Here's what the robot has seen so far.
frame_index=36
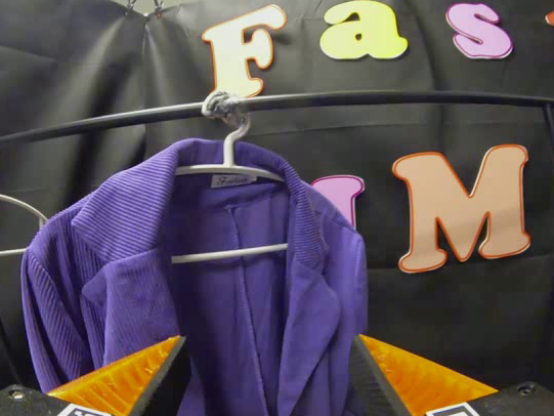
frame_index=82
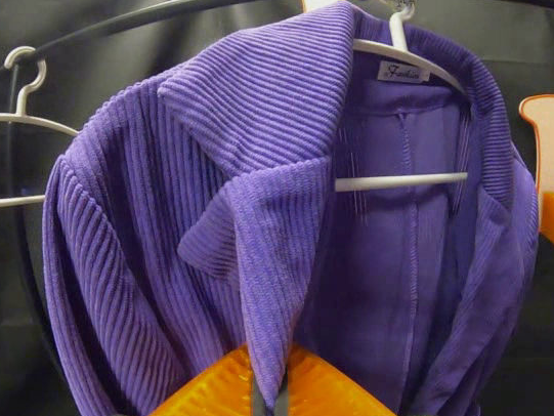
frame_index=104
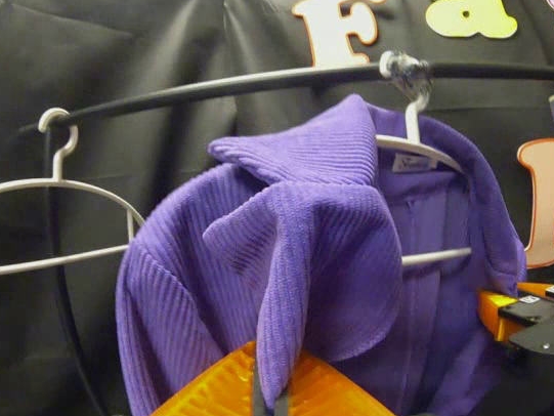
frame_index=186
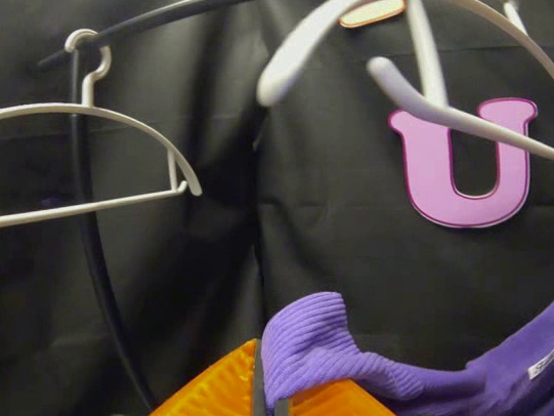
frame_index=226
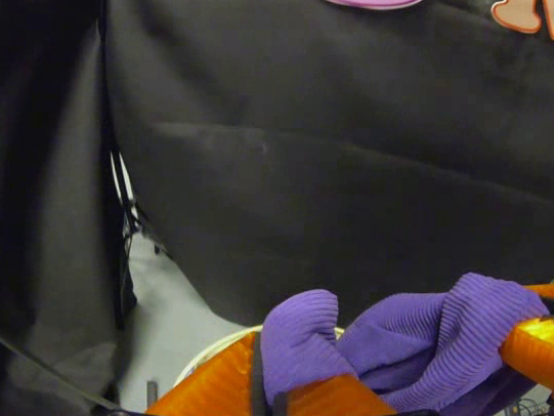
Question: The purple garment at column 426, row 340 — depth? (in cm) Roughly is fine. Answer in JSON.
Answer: {"result_cm": 13}

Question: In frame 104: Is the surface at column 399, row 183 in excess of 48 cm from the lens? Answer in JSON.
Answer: {"result": false}

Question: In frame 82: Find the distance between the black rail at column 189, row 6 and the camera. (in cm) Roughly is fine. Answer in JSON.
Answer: {"result_cm": 20}

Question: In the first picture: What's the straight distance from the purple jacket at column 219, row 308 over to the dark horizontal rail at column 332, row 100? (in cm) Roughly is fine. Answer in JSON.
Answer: {"result_cm": 27}

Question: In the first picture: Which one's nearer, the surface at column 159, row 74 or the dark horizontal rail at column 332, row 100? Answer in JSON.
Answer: {"result": "dark horizontal rail at column 332, row 100"}

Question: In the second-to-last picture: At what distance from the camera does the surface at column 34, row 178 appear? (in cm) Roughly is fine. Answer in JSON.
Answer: {"result_cm": 36}

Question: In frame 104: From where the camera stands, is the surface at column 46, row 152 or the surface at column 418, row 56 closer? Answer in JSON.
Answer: {"result": "surface at column 46, row 152"}

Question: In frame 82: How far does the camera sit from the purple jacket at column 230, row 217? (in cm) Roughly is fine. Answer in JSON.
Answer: {"result_cm": 11}

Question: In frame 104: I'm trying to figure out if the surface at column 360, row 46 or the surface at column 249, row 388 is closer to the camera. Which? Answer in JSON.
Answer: {"result": "surface at column 249, row 388"}

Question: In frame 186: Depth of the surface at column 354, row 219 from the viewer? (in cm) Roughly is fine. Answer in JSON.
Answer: {"result_cm": 68}

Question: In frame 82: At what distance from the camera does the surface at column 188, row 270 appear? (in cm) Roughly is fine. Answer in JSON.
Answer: {"result_cm": 13}

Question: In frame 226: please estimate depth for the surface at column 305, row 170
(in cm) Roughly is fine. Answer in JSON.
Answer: {"result_cm": 56}

